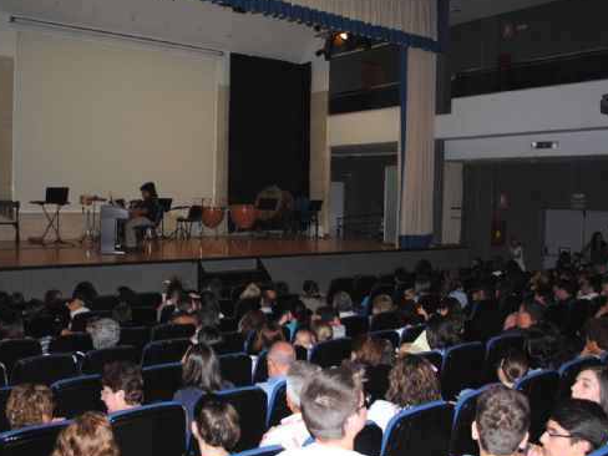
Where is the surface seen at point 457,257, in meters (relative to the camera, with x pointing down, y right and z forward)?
(0.64, 3.38, 14.43)

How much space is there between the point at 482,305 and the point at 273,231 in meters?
9.71

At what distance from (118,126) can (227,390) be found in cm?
1272

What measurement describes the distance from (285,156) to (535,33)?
6.90m

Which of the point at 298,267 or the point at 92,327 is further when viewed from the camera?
the point at 298,267

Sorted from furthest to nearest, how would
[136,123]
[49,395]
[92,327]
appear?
[136,123], [92,327], [49,395]

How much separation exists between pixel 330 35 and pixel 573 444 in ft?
45.3

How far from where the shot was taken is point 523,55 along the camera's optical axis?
1493 centimetres

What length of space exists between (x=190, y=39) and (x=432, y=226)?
7301 millimetres

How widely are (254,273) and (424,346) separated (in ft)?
19.9

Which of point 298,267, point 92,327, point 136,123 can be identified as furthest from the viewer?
point 136,123

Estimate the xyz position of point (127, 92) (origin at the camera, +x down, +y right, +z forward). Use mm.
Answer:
(-3139, -4096, 15315)

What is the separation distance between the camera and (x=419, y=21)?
13.0 meters

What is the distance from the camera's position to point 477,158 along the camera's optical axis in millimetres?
14234

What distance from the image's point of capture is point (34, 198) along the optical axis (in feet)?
46.0

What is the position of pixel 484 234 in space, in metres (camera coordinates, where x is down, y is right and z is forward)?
(0.17, 4.41, 16.13)

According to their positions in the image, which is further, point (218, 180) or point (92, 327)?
point (218, 180)

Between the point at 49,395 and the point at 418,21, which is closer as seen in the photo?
the point at 49,395

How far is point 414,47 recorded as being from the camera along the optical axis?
13.4 metres

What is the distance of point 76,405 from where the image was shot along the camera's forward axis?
3.90 meters

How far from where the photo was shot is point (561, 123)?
11876 millimetres

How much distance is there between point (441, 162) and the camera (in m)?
14.5

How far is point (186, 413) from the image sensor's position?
11.1 ft
